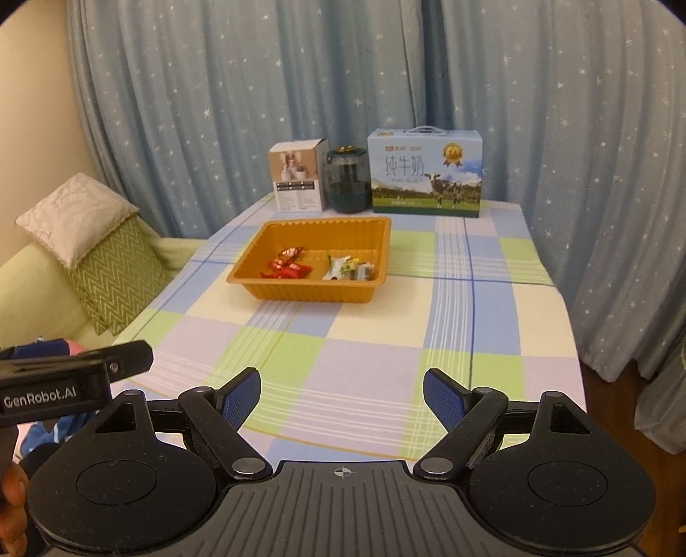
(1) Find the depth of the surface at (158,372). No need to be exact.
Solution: About 467 mm
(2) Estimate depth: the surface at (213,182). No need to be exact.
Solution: About 1151 mm
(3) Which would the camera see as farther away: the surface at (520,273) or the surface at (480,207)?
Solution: The surface at (480,207)
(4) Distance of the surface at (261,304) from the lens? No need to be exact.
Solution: About 578 mm
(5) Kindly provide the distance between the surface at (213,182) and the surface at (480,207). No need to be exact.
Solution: About 985 mm
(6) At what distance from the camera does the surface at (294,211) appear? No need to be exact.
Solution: About 886 mm
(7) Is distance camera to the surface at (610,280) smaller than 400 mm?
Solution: No
